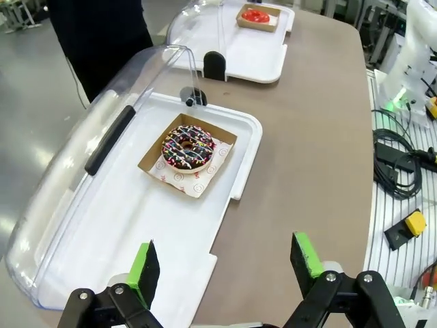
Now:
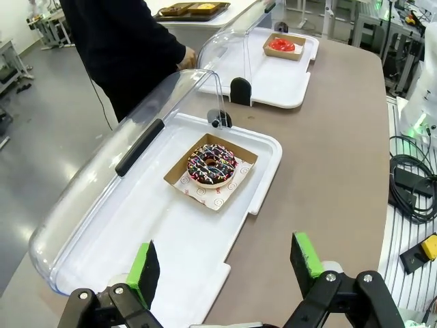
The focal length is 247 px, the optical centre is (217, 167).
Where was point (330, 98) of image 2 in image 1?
[309, 72]
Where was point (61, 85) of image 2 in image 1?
[27, 68]
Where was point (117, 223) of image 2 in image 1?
[93, 217]
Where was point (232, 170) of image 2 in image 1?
[210, 153]
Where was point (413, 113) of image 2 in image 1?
[392, 87]
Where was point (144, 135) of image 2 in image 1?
[114, 126]
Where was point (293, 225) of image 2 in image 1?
[277, 208]
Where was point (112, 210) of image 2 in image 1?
[86, 203]
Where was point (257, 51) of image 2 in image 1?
[230, 22]
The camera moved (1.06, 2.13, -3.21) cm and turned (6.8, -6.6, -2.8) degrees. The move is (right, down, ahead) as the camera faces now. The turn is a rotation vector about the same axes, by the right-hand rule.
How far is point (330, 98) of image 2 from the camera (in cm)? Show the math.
Same point in image 1: (309, 72)
Lens distortion: too large to triangulate
Estimated depth ≈ 61.6 cm
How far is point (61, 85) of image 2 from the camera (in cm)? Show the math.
Same point in image 1: (27, 68)
Lens distortion: too large to triangulate
Estimated depth ≈ 268.2 cm
